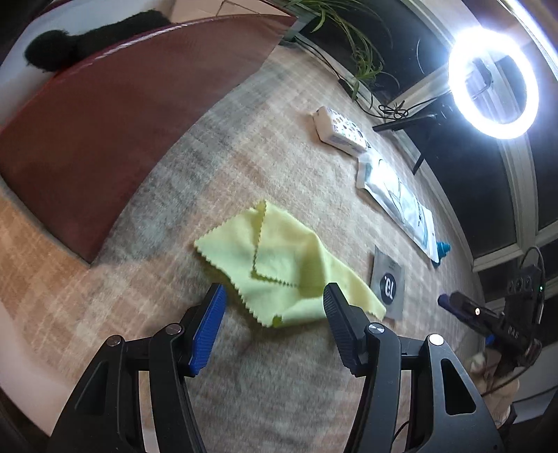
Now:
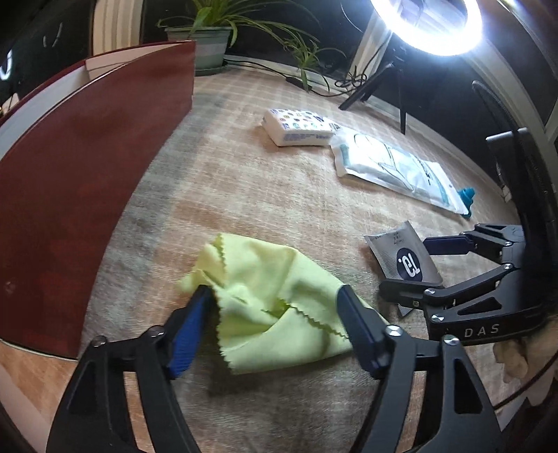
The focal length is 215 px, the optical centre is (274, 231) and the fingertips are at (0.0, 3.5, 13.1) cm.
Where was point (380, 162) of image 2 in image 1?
[390, 191]
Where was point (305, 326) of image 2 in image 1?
[312, 298]
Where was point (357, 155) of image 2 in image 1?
[376, 177]
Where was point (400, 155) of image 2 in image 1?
[405, 192]
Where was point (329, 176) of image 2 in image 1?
[350, 183]
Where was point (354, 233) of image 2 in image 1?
[354, 236]
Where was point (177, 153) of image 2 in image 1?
[240, 105]
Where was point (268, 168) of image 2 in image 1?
[309, 156]
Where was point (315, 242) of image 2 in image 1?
[327, 230]
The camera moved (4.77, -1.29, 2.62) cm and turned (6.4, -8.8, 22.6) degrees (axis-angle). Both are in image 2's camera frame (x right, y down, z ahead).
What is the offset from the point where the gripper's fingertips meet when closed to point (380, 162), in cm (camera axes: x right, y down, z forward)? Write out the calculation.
Match in image 1: (390, 191)
Lens distortion: significant, but it mostly cancels in the depth
Corrected for the turn = (390, 191) rotated by (-6.4, 8.8, -22.6) degrees = (410, 162)
Disparity in x = 410 - 380 = 30 px
Pixels from centre = 410 - 274 = 136 px
Depth = (focal length * move right - pixels from centre * move ahead) / disparity = (215 * 4.77 - 136 * 2.62) / 30 = (1025.55 - 356.32) / 30 = 669.23 / 30 = 22.3 cm
Right of the camera ≈ 12.5 cm
Down from the camera ≈ -8.1 cm
Offset = (right, down, depth) - fingertips = (12.5, -8.1, 22.3) - (0.0, 3.5, 13.1) = (12.5, -11.6, 9.2) cm
Would the fingertips close on that exact spot? no
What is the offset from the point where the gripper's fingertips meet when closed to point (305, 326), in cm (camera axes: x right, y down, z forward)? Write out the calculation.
Match in image 1: (312, 298)
Lens distortion: small
Corrected for the turn = (312, 298) rotated by (-6.4, 8.8, -22.6) degrees = (379, 300)
Disparity in x = 379 - 305 = 74 px
Pixels from centre = 379 - 274 = 105 px
Depth = (focal length * move right - pixels from centre * move ahead) / disparity = (215 * 4.77 - 105 * 2.62) / 74 = (1025.55 - 275.1) / 74 = 750.45 / 74 = 10.1 cm
Right of the camera ≈ 1.6 cm
Down from the camera ≈ 4.9 cm
Offset = (right, down, depth) - fingertips = (1.6, 4.9, 10.1) - (0.0, 3.5, 13.1) = (1.6, 1.4, -3.0) cm
Would the fingertips close on that exact spot? maybe
